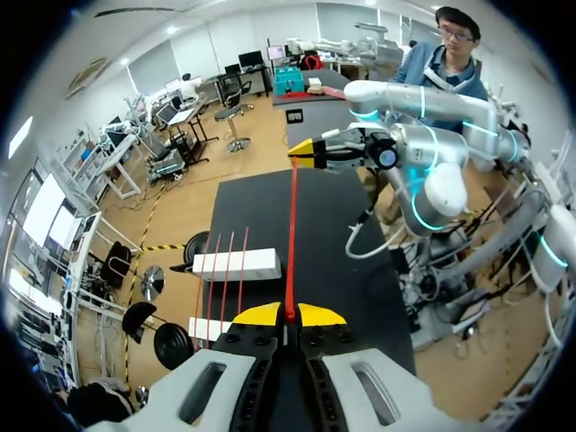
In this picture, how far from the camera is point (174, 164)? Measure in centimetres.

220.5 centimetres

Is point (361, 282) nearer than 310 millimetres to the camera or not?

no

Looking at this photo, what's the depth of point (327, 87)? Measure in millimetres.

1557 millimetres

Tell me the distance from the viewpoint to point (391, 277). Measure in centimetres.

57.5 centimetres

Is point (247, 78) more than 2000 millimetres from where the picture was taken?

yes

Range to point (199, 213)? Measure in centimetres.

188.8 centimetres

